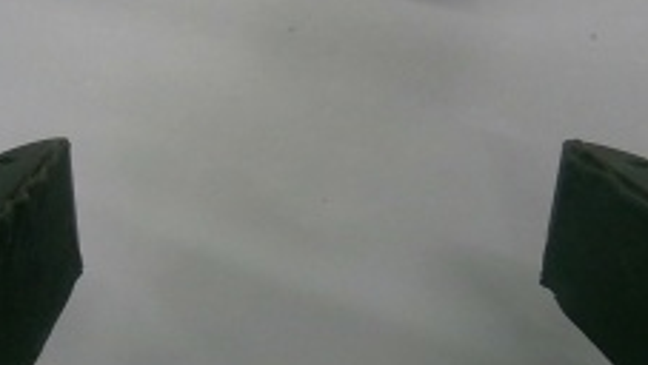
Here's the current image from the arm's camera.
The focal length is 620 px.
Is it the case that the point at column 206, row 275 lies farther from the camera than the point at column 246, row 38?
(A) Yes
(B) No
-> B
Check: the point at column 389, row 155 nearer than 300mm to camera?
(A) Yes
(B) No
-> A
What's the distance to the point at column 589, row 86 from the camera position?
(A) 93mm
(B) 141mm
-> B
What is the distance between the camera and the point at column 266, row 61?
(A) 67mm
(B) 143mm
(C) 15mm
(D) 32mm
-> B
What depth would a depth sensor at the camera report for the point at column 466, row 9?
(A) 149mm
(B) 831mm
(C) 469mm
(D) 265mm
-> A
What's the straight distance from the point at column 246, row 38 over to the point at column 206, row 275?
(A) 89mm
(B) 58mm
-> B
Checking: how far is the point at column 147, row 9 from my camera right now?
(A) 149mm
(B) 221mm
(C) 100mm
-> A
